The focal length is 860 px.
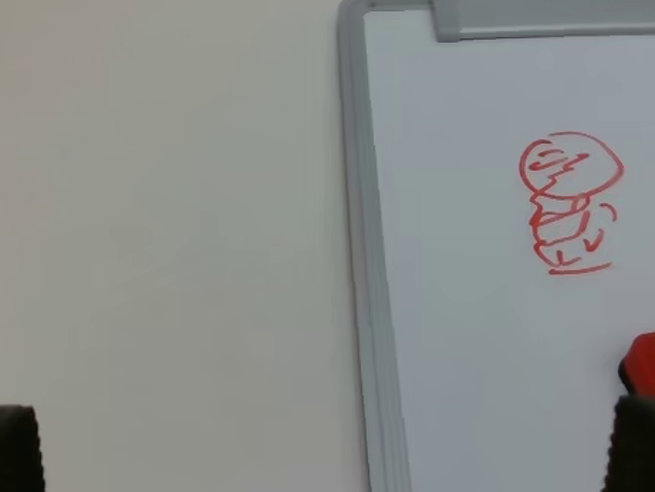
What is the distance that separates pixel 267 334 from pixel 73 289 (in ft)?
0.345

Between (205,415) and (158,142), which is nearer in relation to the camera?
(205,415)

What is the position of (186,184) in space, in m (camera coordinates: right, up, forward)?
(-0.080, 0.035, 0.488)

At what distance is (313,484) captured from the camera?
1.255 ft

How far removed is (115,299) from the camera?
1.444ft

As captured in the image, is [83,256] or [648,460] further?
[83,256]

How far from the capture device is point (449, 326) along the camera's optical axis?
1.412ft

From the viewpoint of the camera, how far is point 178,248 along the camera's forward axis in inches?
18.12

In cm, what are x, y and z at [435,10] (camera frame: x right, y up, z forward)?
(7.2, 15.7, 57.5)

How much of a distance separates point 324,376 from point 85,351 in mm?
117

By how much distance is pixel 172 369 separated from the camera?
0.416m

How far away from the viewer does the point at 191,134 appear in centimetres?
51.1

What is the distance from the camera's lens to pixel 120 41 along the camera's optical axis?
1.848ft

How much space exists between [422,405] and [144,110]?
251mm

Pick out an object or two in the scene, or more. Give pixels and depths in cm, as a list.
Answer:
- small red doodle [569,202]: 47.8 cm

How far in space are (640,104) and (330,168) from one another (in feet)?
0.625

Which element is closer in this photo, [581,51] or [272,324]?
[272,324]

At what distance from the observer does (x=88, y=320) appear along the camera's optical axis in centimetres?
43.2
